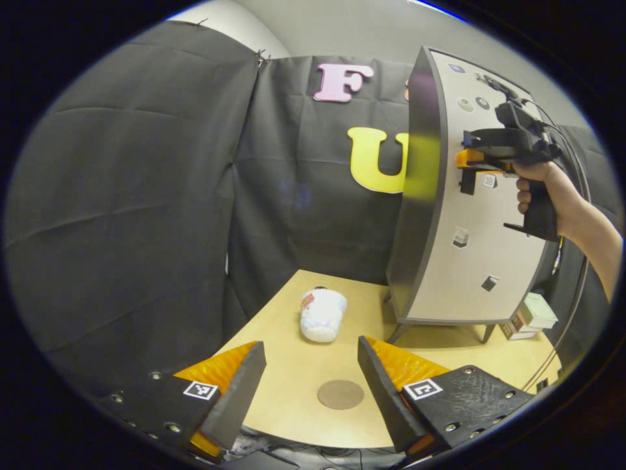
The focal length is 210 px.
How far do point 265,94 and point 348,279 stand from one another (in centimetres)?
108.3

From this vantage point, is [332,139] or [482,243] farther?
[332,139]

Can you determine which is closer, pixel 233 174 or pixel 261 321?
pixel 261 321

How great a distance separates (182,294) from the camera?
0.71 meters

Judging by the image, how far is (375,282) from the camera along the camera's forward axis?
2.944 feet

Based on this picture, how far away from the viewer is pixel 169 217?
0.63 meters

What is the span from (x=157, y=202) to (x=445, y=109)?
0.89 meters

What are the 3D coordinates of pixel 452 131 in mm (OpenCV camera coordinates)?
(285, -241, 302)

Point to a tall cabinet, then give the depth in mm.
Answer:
(417, 215), 471 mm

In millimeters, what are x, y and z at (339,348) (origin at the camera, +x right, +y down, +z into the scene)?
(71, 342, 474)

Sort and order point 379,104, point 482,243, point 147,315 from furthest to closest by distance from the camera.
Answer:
1. point 379,104
2. point 147,315
3. point 482,243

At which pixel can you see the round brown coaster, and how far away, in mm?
[340,394], 315 mm

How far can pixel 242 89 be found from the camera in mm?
743

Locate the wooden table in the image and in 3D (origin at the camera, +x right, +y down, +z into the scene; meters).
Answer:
(285, 391), at (-0.056, 0.372, 0.314)

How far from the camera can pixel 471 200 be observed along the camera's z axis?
1.083ft

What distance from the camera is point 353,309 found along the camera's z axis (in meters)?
0.67

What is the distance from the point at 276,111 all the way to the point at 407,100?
62.1 centimetres

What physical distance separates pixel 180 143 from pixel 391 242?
38.08 inches

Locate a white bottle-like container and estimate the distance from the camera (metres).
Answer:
(322,316), 0.488 metres

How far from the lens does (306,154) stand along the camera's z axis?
83.0 centimetres

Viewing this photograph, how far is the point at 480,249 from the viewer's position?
0.35m
